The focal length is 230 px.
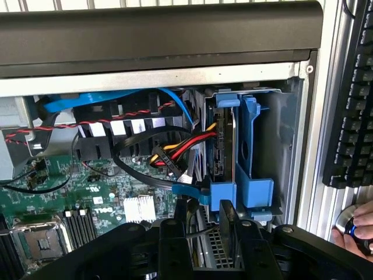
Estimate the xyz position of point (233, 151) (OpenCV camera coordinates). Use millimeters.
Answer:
(39, 7, 191)

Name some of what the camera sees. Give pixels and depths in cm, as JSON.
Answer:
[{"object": "keyboard", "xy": [353, 98], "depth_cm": 31.7}, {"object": "disk", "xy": [227, 146], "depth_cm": 18.8}]

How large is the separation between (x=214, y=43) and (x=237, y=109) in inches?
3.28

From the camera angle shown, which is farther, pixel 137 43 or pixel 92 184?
pixel 92 184

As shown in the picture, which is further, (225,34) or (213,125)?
(213,125)

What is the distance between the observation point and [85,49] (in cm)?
14.0

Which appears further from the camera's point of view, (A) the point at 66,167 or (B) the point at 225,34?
(A) the point at 66,167

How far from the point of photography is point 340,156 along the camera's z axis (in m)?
0.347

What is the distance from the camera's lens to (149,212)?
347mm

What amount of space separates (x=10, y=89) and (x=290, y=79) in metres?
0.192

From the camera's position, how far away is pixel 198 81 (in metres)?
0.152

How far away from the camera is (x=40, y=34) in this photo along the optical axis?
13.6 centimetres

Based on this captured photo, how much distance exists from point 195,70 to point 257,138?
131 mm

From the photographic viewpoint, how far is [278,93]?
204 millimetres

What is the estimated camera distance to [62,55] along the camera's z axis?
5.50 inches

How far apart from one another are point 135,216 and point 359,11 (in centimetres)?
42.4

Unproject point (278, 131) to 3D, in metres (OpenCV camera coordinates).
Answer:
(0.086, -0.010, 0.213)

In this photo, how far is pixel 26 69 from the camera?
14.2 cm
